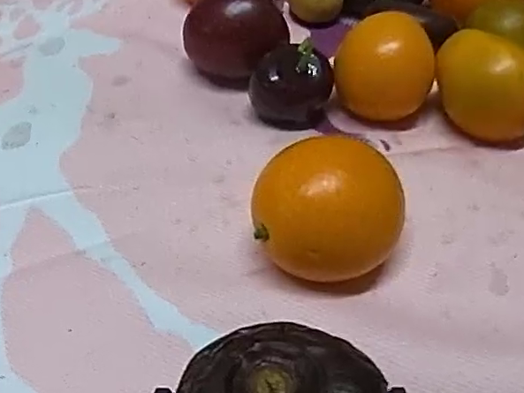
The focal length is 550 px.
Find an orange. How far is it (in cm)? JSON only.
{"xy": [327, 201], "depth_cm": 12.5}
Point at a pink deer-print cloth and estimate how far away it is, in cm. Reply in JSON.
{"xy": [32, 241], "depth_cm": 15.4}
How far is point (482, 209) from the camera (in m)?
0.159
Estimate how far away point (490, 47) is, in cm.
16.0
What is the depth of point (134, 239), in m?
0.155
